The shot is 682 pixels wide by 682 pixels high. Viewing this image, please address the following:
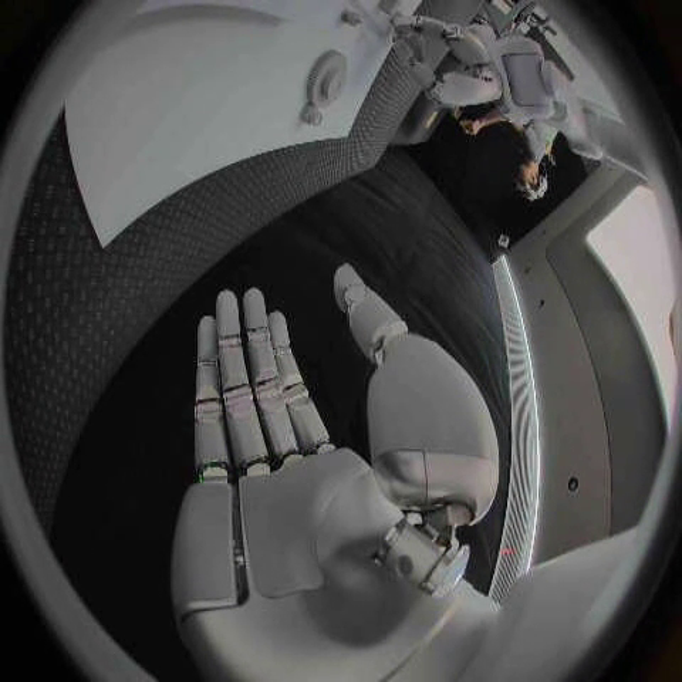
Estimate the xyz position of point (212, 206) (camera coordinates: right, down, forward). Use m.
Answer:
(-0.130, -0.114, 0.160)

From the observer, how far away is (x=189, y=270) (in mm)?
184

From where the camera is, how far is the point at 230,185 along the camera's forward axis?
164 millimetres

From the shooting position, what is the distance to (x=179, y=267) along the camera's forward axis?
166 millimetres

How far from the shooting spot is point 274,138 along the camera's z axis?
6.56 inches

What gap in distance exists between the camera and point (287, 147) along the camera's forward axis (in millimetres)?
197

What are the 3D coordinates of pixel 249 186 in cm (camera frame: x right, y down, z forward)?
(-10.5, -15.1, 19.3)

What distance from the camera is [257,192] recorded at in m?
0.21

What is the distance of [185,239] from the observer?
15.2cm

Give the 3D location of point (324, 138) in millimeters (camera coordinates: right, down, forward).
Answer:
(-18, -265, 248)

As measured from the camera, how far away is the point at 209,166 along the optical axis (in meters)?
0.12

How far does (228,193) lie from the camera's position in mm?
169

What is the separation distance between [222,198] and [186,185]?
5.4 cm

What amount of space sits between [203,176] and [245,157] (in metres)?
0.05
